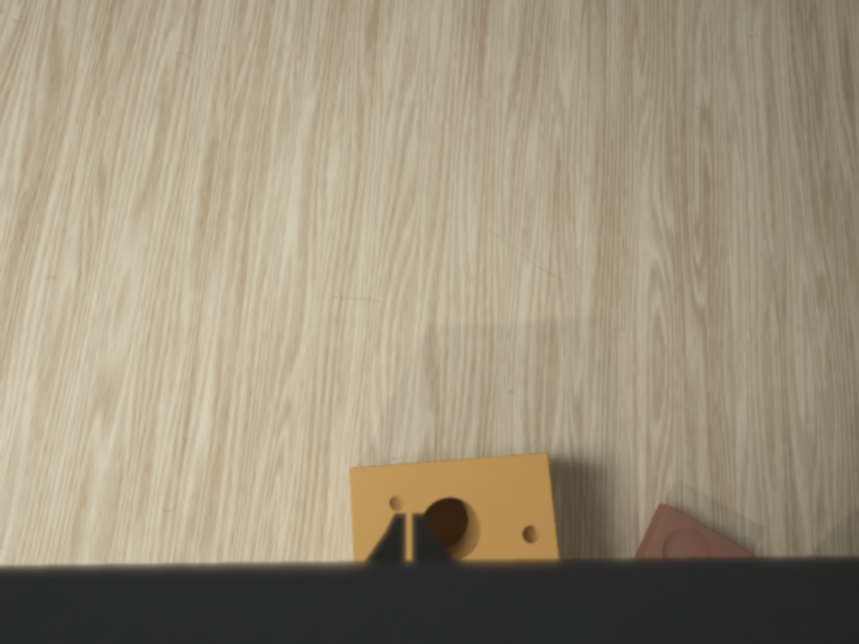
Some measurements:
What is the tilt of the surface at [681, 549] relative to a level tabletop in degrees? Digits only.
0
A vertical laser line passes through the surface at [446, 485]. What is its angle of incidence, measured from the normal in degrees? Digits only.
0
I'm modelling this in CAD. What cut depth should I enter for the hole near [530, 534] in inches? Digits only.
0.3
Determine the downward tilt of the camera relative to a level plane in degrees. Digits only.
77
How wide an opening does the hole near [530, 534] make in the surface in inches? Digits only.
0.3
